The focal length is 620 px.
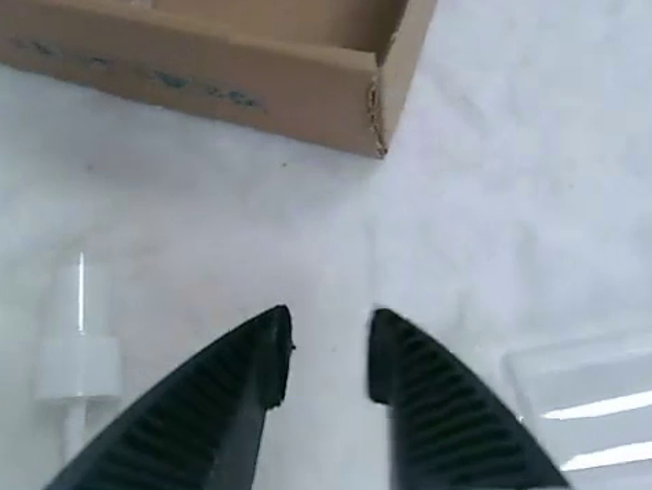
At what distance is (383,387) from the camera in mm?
122

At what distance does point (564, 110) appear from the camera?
0.640ft

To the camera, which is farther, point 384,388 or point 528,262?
point 528,262

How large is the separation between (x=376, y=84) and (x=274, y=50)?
0.03 m

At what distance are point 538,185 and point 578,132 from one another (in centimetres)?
2.2

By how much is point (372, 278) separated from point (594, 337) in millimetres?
65

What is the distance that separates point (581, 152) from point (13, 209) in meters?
0.19

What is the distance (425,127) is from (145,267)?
0.10 m

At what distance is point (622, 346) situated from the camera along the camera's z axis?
173 mm

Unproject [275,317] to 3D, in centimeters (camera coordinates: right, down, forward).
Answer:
(-1.1, 1.5, 13.2)

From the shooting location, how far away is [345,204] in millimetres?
196

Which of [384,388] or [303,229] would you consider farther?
[303,229]

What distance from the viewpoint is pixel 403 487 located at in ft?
0.29

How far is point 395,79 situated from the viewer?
17.2 cm

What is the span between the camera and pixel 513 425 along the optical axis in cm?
9.9

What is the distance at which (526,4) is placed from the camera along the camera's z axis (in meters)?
0.21

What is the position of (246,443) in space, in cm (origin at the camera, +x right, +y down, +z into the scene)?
(-1.4, 3.5, 10.9)

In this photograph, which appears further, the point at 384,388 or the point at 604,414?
the point at 604,414

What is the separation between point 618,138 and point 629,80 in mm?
21

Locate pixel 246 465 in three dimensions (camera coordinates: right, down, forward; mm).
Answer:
(-14, 39, 111)

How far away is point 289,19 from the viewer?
8.67 inches
